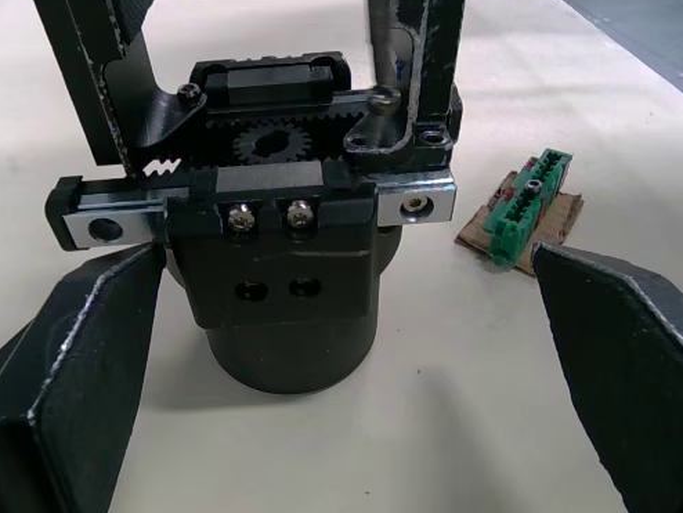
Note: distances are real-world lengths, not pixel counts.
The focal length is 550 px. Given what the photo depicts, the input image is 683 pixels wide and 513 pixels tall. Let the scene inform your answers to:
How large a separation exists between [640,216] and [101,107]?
0.543ft

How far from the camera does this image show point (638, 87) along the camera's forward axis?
0.237 metres

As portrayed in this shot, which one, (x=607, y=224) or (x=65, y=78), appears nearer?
(x=65, y=78)

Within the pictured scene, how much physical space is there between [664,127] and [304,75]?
0.169 m

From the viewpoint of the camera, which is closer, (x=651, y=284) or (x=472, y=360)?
(x=651, y=284)

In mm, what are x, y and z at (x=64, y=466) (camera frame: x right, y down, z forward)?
(-31, 24, 60)

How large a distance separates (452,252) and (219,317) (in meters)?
0.086

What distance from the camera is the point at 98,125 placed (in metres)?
0.088

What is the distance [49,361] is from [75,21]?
0.048 m

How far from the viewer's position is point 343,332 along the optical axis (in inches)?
4.70

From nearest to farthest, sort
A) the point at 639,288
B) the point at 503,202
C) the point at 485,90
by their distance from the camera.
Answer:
the point at 639,288 → the point at 503,202 → the point at 485,90

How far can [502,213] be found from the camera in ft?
0.527

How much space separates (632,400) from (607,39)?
0.828 ft

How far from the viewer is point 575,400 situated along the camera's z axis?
0.297 ft

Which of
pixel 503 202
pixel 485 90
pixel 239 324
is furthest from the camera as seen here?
pixel 485 90

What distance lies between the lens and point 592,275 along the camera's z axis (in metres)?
0.085

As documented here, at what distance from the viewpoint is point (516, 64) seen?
257mm

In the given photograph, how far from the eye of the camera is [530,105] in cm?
22.9

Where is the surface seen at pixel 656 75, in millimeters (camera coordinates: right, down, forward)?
(140, -81, 245)

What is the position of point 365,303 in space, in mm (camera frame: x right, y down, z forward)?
(4, 9, 105)

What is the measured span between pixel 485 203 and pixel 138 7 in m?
0.132

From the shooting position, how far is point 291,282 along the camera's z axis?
99 mm
